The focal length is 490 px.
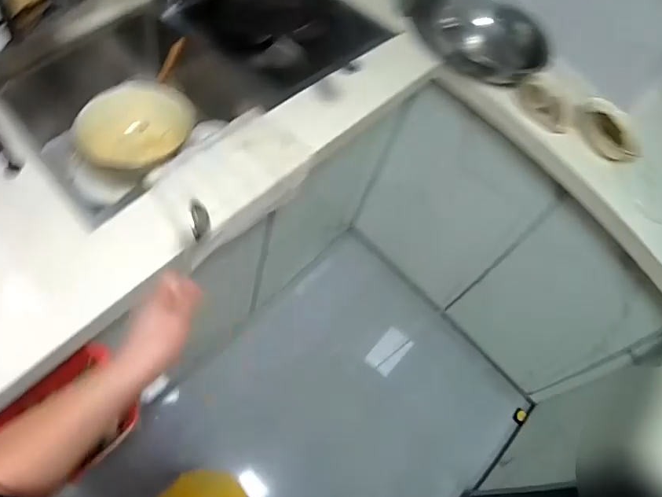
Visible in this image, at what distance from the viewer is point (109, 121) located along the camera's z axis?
30.01 inches

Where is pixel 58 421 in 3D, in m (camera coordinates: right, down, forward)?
(-0.231, 0.153, 0.352)

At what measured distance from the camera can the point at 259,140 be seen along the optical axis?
0.752m

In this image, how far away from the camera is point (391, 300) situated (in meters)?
1.592

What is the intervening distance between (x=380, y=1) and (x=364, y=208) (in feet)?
2.249

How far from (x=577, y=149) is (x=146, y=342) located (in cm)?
94.2

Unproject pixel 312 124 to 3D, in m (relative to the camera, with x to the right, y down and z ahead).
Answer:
(-0.028, -0.208, 0.800)

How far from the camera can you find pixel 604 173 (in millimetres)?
944

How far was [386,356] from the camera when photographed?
1561 mm

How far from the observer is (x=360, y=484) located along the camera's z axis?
1.508 metres

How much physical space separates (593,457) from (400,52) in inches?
38.56

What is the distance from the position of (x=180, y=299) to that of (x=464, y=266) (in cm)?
108.5

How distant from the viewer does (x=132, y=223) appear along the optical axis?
650mm

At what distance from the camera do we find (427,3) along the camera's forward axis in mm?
1003

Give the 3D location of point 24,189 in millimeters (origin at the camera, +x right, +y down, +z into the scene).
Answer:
(-464, -93, 630)

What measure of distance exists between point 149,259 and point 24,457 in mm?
372

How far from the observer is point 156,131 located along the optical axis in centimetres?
82.5
